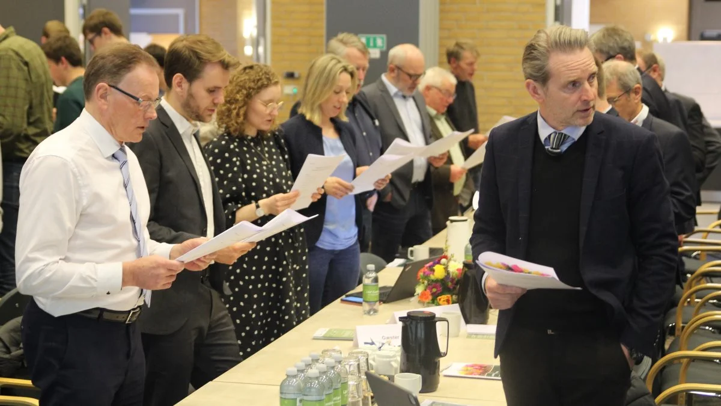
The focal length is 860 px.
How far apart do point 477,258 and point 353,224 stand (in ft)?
8.23

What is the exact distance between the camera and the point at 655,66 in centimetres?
670

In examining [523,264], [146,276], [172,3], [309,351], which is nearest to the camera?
[523,264]

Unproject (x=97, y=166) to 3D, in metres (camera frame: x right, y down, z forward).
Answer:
(-0.77, -0.10, 2.49)

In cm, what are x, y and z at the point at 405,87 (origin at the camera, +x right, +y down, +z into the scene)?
(32, -84, 620)

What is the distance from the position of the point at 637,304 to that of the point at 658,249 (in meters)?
0.15

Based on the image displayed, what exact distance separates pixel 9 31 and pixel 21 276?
3.94m

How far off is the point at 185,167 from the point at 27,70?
119 inches

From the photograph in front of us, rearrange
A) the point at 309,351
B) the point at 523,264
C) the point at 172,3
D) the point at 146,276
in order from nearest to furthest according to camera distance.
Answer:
the point at 523,264, the point at 146,276, the point at 309,351, the point at 172,3

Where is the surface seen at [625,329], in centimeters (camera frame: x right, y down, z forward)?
(70, 34, 227)

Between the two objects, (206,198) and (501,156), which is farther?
(206,198)

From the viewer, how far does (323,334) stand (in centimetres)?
329

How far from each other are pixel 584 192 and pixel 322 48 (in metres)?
8.63

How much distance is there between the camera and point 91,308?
2.50 metres

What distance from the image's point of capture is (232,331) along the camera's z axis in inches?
132

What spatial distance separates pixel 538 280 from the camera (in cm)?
207

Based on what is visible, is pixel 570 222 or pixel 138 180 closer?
pixel 570 222

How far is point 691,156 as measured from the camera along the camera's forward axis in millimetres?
4297

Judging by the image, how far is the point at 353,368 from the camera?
2.39 meters

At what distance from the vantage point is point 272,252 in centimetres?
405

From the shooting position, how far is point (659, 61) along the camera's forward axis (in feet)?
23.4

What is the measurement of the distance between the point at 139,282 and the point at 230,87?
171 centimetres
